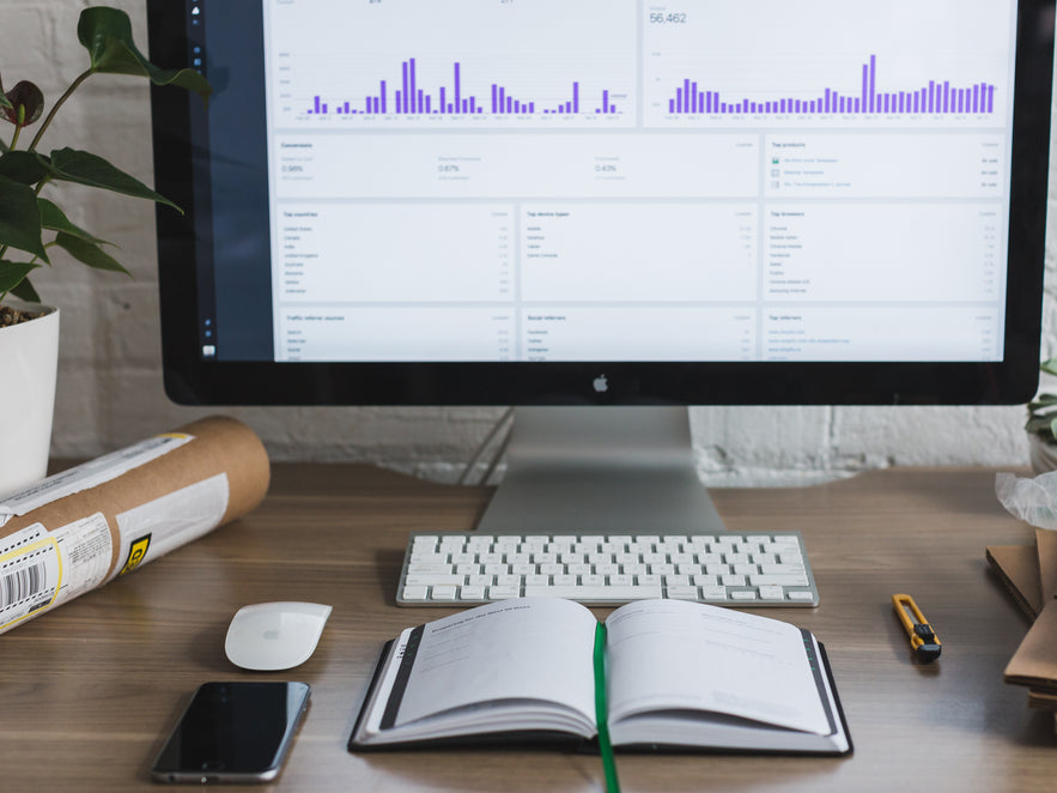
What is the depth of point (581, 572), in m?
0.677
